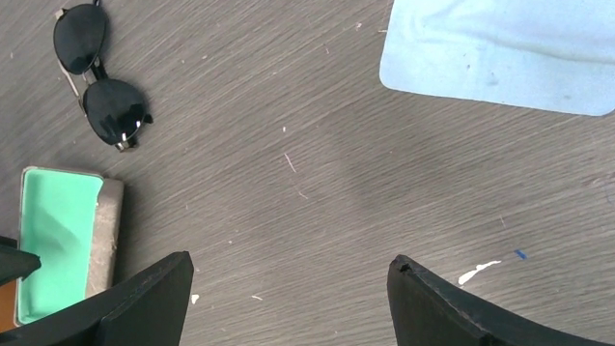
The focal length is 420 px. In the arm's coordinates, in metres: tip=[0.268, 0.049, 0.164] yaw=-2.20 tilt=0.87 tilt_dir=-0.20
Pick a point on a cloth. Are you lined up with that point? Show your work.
Cloth: at (522, 41)
Where the gripper would land if it went straight down: (388, 216)
Gap right in the image ≈ 0.077 m
Gap up in the image ≈ 0.105 m
Image right, in the arm's axes = (cos(yaw), sin(yaw)) = (cos(-2.20), sin(-2.20)) = (-0.589, -0.808)
Image up, in the arm's axes = (-sin(yaw), cos(yaw)) = (0.808, -0.589)
Move = gap right × image right + gap up × image up = 0.077 × (-0.589, -0.808) + 0.105 × (0.808, -0.589) = (0.039, -0.124) m
New position = tip + move = (0.268, 0.049) + (0.039, -0.124) = (0.307, -0.075) m
Distance to move = √(0.039² + (-0.124)²) = 0.130 m
Lined up (within 0.02 m)? 0.130 ≥ 0.02, so no
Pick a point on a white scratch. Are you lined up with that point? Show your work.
White scratch: at (465, 277)
Where the gripper would land if it went straight down: (388, 216)
Gap right in the image ≈ 0.051 m
Gap up in the image ≈ -0.037 m
Image right, in the arm's axes = (cos(yaw), sin(yaw)) = (cos(-2.20), sin(-2.20)) = (-0.589, -0.808)
Image up, in the arm's axes = (-sin(yaw), cos(yaw)) = (0.808, -0.589)
Move = gap right × image right + gap up × image up = 0.051 × (-0.589, -0.808) + (-0.037) × (0.808, -0.589) = (-0.060, -0.019) m
New position = tip + move = (0.268, 0.049) + (-0.060, -0.019) = (0.208, 0.030) m
Distance to move = √((-0.060)² + (-0.019)²) = 0.063 m
Lined up (within 0.02 m)? 0.063 ≥ 0.02, so no
